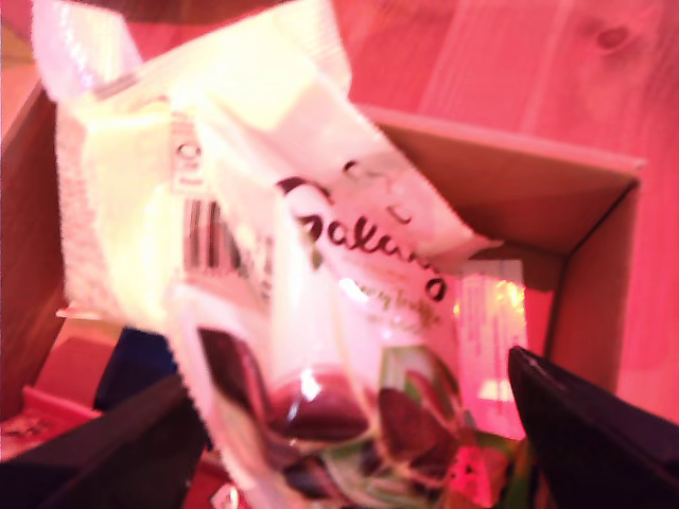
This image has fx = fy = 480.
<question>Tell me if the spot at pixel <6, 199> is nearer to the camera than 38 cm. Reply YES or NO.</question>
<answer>YES</answer>
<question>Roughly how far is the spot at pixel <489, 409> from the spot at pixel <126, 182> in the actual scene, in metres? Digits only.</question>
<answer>0.143</answer>
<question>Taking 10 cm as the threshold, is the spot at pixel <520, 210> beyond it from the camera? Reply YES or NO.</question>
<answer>YES</answer>
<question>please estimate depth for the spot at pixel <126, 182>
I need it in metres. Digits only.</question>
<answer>0.135</answer>
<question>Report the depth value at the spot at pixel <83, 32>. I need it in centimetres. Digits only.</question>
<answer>14.2</answer>
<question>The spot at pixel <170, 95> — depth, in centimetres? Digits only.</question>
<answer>12.3</answer>
